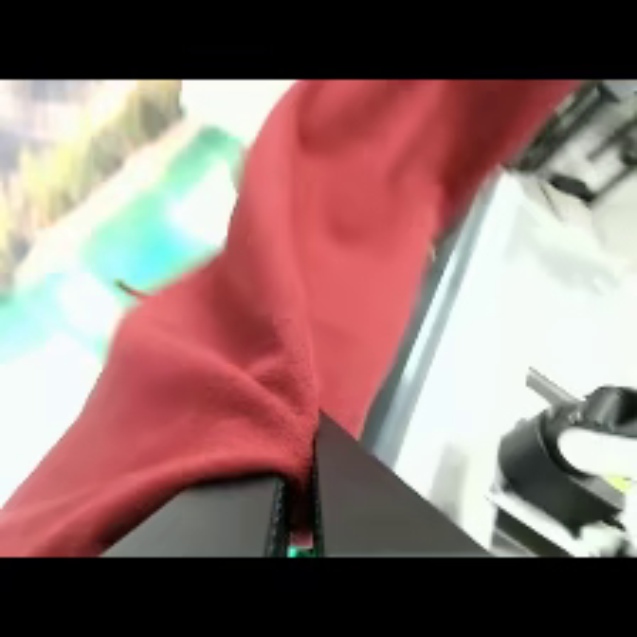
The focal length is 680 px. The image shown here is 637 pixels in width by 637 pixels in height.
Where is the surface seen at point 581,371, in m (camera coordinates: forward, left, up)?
(0.989, -0.412, -0.060)

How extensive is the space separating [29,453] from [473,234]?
717 mm

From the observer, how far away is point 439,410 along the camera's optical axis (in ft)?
2.70

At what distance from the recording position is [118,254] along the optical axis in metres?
0.74

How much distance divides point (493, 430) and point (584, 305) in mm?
371

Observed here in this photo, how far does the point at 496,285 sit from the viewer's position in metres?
1.01

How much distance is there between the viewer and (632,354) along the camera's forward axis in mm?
1081

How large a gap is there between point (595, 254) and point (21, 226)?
932 mm

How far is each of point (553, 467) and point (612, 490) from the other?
0.07m

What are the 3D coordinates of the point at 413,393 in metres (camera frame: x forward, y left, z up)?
(0.837, -0.143, -0.079)

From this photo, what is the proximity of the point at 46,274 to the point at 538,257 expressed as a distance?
29.92 inches

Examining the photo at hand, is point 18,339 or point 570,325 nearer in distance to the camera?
point 18,339

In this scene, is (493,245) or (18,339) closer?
(18,339)

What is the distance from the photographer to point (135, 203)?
0.79 meters

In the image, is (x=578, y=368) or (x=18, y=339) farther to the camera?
(x=578, y=368)

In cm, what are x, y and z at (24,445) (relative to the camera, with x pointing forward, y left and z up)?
(60.6, 24.2, -10.3)

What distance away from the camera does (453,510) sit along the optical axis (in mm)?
769

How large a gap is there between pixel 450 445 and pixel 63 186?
1.748 feet

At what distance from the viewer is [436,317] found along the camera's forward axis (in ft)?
3.04

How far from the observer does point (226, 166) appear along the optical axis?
881 mm

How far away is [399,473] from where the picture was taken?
0.75m
